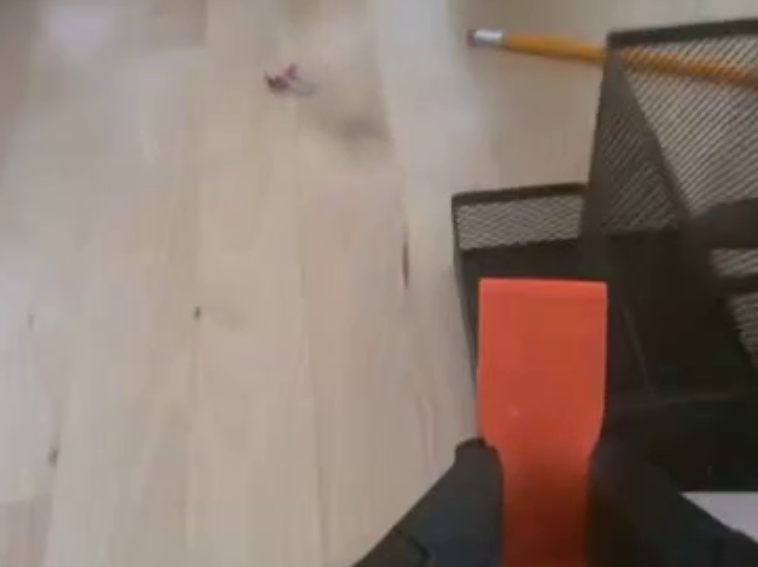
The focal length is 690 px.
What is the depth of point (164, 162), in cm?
32.6
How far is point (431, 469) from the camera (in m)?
0.24
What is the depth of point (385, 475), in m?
0.24
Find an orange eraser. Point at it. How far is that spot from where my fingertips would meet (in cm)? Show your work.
Where the fingertips would meet: at (539, 492), depth ~ 10.9 cm
Orange eraser: at (544, 313), depth ~ 10.0 cm
Ahead = object depth - fingertip depth = 10.0 - 10.9 = -0.9 cm
Right of the fingertips ~ 0.0 cm
Down from the fingertips ~ -2.7 cm
Distance = sqrt(ahead**2 + right**2 + down**2) = sqrt((-0.9)**2 + 0.0**2 + (-2.7)**2) = 2.8 cm
